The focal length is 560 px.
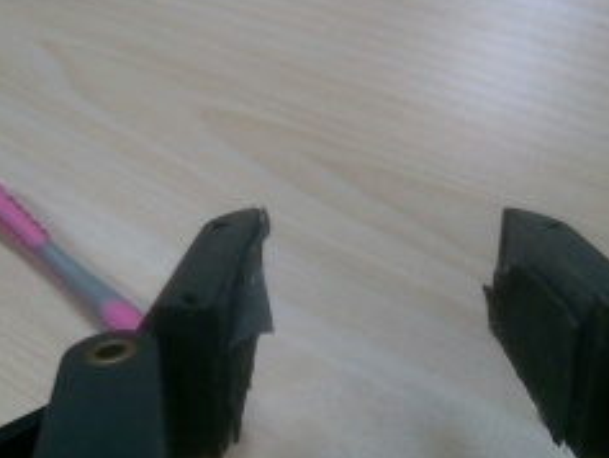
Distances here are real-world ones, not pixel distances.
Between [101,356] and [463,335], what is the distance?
0.10 metres

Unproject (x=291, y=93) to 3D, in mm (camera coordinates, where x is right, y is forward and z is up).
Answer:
(-4, 204, 49)

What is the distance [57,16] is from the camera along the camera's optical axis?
0.809 feet

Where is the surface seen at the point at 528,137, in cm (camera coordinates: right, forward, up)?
(7.4, 18.1, 3.0)

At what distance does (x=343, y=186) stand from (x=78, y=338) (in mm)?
88

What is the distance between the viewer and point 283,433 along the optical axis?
0.14 meters

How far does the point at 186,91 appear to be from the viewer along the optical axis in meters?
0.21

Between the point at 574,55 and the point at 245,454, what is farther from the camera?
the point at 574,55

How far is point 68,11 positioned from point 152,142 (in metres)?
0.10

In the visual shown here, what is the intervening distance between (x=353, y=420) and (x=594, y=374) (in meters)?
0.07

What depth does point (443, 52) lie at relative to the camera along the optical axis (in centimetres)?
21.0

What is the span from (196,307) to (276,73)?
15.7cm

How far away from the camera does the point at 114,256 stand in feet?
0.56

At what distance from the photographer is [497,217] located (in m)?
0.16

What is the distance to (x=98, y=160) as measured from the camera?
0.19m

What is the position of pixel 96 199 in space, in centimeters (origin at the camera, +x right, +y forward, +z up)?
(-6.7, 18.4, 1.0)

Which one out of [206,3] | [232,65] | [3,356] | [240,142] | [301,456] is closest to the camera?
[301,456]

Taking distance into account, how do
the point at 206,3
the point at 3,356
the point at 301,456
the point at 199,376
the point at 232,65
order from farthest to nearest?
the point at 206,3, the point at 232,65, the point at 3,356, the point at 301,456, the point at 199,376

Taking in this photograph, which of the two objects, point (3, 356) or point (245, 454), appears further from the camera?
point (3, 356)

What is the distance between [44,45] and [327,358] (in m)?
0.18

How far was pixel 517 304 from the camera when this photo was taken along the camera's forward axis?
0.09 m

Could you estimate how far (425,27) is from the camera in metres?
0.22

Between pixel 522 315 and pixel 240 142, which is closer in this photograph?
pixel 522 315
